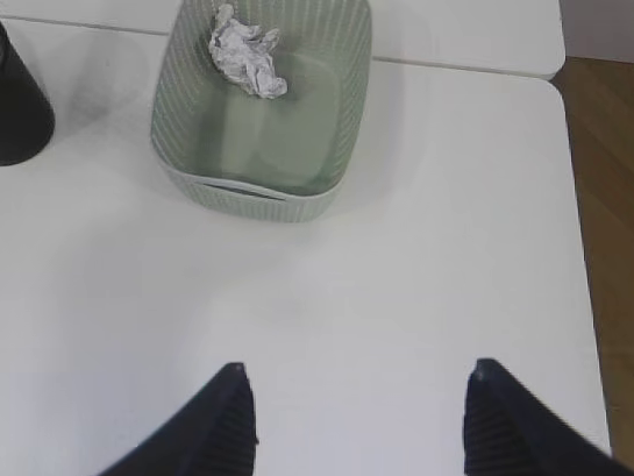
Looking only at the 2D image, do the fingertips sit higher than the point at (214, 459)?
Yes.
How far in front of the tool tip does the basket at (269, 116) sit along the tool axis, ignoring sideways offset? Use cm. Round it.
44 centimeters from the fingertips.
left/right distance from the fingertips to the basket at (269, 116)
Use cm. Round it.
Close to 7 centimeters left.
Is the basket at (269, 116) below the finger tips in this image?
No.
